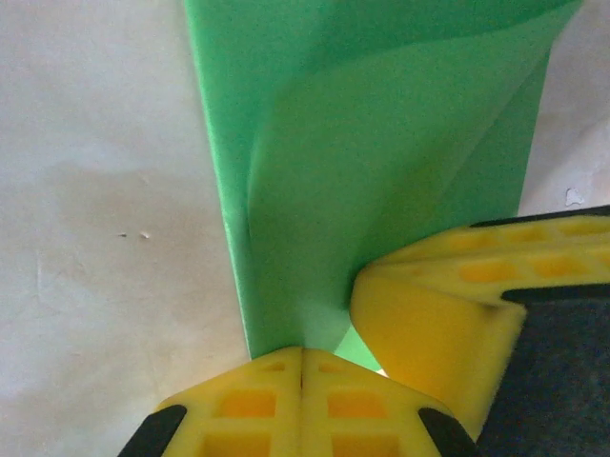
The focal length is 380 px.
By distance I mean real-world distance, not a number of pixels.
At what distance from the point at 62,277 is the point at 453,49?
0.284 feet

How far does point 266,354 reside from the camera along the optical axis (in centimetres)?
8.7

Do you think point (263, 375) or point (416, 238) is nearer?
point (263, 375)

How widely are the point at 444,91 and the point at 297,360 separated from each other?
0.068 meters

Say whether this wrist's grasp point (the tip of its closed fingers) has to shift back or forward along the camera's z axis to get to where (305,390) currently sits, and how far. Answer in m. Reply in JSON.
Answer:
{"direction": "back", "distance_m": 0.025}

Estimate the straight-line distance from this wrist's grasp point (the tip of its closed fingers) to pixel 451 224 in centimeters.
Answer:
5.6

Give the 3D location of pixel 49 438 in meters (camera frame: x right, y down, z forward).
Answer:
(-0.045, 0.037, 0.067)

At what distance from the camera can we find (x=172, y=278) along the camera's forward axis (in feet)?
0.223

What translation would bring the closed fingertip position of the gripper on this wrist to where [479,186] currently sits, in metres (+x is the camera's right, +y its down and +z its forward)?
(0.051, -0.047, 0.012)

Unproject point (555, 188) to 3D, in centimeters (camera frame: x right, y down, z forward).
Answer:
(9.0, -1.5, 13.0)

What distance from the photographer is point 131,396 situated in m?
0.073

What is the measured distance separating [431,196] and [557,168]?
6.3 cm

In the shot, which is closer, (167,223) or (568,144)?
(167,223)

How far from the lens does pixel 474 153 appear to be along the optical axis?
99 millimetres

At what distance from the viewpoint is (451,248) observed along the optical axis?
9.4 cm

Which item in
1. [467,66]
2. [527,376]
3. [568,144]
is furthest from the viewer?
[568,144]

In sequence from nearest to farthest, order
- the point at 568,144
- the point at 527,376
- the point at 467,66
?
1. the point at 527,376
2. the point at 467,66
3. the point at 568,144

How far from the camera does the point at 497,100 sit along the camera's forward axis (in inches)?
3.68

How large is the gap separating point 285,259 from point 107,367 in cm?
3.9

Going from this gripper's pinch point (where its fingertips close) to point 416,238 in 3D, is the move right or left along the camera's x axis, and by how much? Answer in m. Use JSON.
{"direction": "right", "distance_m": 0.030}

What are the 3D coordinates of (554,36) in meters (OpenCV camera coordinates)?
(0.068, -0.052, 0.099)

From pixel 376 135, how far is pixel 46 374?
75mm

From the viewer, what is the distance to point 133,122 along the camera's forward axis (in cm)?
5.6

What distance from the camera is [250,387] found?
0.071m

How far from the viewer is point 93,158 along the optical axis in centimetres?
5.5

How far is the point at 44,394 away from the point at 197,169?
4.7 cm

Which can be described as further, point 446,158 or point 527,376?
point 446,158
